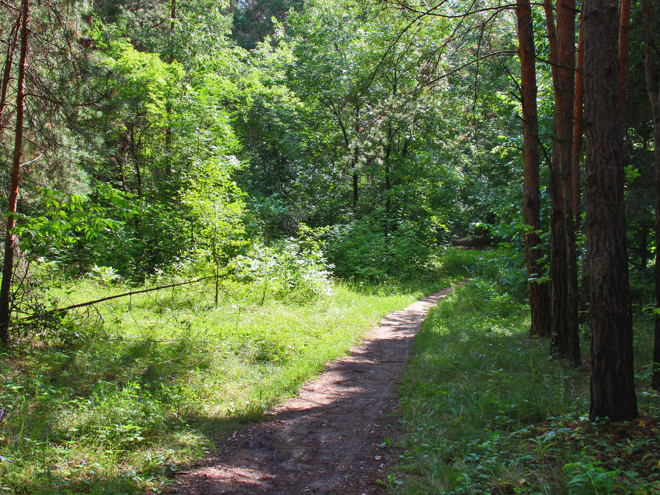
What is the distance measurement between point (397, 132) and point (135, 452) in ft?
61.6

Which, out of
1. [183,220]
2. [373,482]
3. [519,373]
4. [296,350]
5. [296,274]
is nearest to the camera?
[373,482]

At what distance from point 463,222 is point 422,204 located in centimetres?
782

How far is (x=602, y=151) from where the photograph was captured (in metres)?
3.65

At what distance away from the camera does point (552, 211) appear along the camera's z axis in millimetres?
6659

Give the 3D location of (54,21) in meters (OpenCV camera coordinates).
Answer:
(-4.22, -3.46, 6.24)

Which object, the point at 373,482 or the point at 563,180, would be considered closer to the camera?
the point at 373,482

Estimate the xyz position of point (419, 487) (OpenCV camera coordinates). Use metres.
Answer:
(0.71, 1.89, 3.23)

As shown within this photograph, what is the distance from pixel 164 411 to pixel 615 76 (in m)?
5.55

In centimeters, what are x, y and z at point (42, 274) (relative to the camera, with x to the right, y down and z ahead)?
(-518, 48, 736)

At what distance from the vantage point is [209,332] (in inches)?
282

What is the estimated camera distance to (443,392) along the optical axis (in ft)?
16.6

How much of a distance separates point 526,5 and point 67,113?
7.60 meters

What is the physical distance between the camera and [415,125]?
17.1 metres

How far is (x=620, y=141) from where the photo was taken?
3.65 metres

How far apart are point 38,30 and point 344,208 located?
1705cm

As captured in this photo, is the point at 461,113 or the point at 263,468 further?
the point at 461,113

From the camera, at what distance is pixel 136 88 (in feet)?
49.3

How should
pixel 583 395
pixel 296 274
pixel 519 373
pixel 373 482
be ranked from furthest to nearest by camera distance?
pixel 296 274 > pixel 519 373 > pixel 583 395 > pixel 373 482

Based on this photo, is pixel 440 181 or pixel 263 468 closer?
pixel 263 468

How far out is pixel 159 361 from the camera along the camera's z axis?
5855mm

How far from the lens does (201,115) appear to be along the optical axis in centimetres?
1597

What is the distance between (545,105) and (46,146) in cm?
1063
